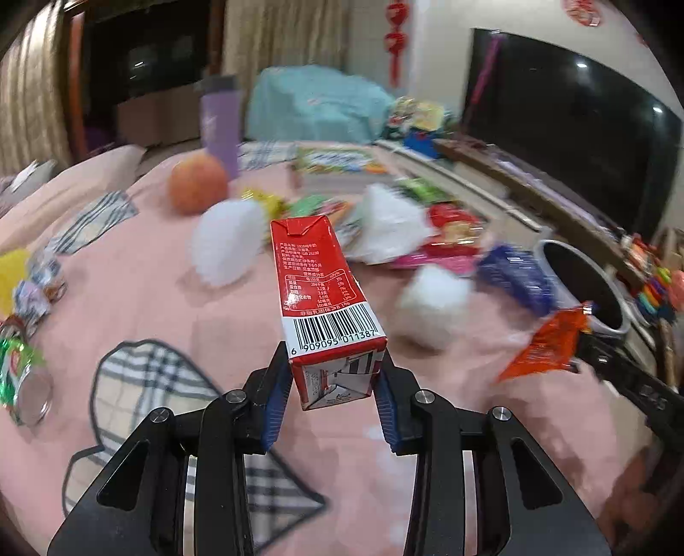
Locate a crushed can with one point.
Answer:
(21, 376)

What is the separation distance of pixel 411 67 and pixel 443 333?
1932mm

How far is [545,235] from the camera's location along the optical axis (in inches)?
32.26

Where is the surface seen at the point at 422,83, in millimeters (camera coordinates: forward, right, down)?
(1395, 652, -1395)

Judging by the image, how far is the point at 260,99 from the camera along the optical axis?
1.673 meters

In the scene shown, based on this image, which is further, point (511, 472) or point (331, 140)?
point (331, 140)

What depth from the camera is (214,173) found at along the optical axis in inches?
12.37

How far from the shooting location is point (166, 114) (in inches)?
94.99

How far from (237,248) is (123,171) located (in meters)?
1.581

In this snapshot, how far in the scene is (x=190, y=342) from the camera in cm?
18.1

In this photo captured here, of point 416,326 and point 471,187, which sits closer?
point 416,326

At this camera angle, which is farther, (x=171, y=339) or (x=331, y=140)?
(x=331, y=140)

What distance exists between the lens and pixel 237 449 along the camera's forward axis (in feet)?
0.188

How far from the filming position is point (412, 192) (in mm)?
415

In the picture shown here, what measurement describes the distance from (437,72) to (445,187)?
936 mm

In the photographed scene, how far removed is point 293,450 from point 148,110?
3841 mm

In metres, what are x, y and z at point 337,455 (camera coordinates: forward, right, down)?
(0.132, 0.004, 0.104)

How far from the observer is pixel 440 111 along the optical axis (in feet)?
3.910
